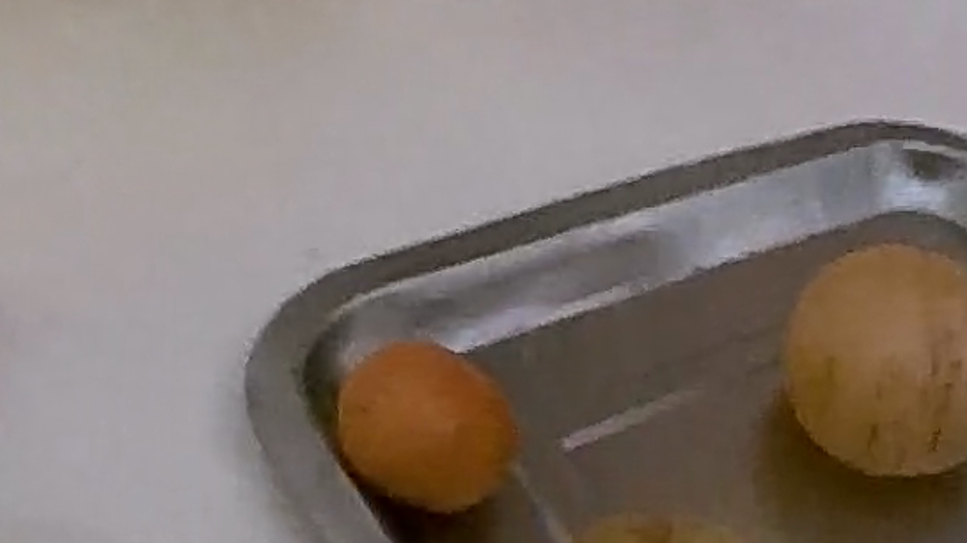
Query: Which is longer, physically speaking: the small orange fruit at [424, 424] or the tan round fruit at [895, 357]?
Result: the tan round fruit
Query: The tan round fruit at [895, 357] is the destination. Which way should the small orange fruit at [424, 424] be pushed: left or right?
Result: right
